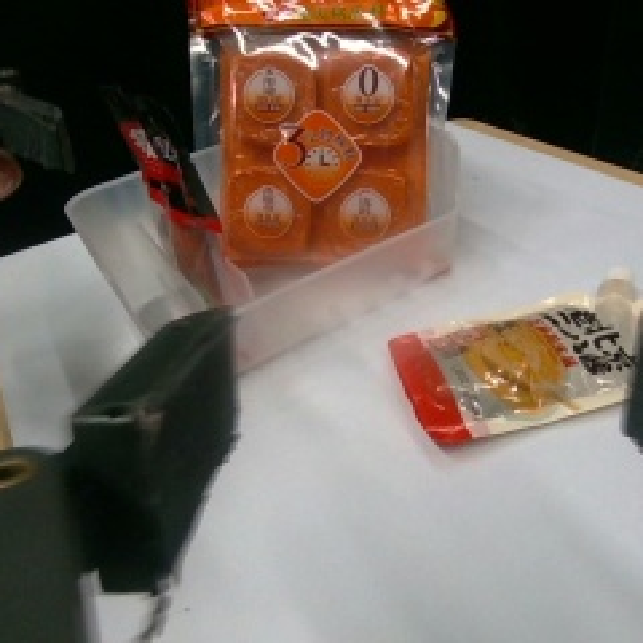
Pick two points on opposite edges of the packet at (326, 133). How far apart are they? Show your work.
Physical span ~ 16.7 cm
Edges: (196, 133), (432, 133)
Apparent span = 432 - 196 = 236 px
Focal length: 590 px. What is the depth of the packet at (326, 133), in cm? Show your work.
Depth = focal length * physical span / apparent span = 590 * 16.7 / 236 = 41.8 cm
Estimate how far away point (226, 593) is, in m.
0.248
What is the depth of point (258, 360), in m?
0.357
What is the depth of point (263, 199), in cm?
40.7
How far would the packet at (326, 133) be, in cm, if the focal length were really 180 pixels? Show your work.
Depth = focal length * physical span / apparent span = 180 * 16.7 / 236 = 12.7 cm
